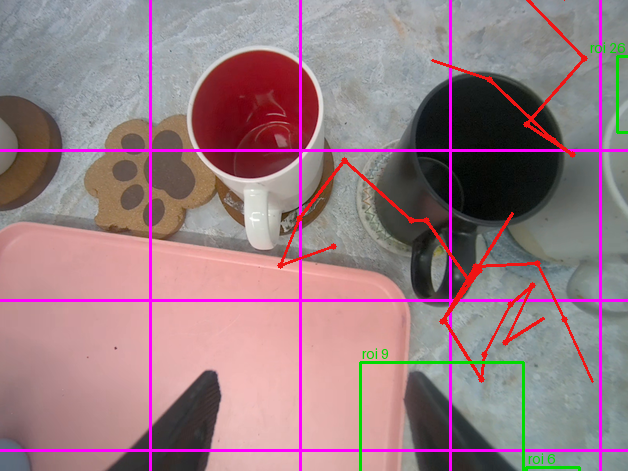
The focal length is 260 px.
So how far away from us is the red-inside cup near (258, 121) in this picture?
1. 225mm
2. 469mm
1
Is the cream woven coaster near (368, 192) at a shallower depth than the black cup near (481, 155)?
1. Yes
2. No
2
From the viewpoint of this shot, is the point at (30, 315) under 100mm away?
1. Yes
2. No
2
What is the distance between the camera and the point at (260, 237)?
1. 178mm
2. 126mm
1
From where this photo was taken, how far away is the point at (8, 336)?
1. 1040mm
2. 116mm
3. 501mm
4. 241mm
4
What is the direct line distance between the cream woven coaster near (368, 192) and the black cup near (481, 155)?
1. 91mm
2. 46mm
1
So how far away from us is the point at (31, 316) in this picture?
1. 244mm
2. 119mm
1
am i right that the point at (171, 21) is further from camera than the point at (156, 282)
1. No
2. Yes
2
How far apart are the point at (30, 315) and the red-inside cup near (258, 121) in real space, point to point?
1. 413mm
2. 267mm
2
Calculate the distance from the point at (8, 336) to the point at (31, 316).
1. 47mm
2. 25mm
2
